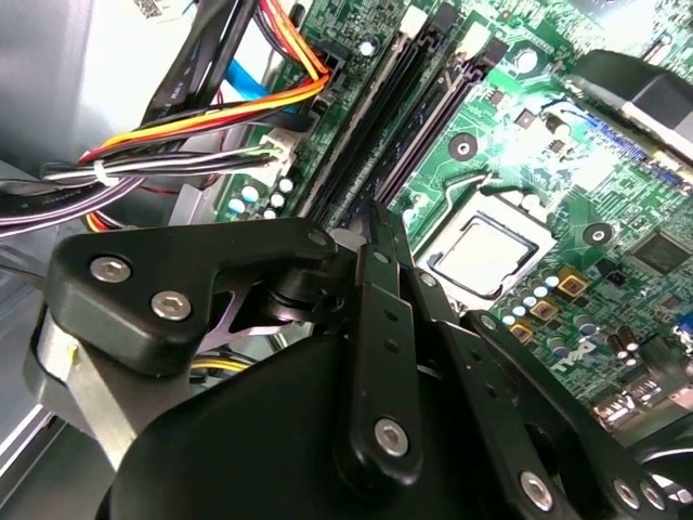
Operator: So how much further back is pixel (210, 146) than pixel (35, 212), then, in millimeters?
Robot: ~63mm
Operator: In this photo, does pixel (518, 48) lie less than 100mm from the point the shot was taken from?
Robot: no
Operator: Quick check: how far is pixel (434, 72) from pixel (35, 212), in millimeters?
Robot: ~151mm
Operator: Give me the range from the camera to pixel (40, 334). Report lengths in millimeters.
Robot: ~77mm
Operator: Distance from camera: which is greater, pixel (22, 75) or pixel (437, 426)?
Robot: pixel (22, 75)
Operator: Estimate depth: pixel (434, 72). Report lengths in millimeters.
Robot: ~161mm
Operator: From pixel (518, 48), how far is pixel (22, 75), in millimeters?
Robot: ~226mm
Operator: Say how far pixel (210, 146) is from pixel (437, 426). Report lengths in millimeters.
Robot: ~176mm
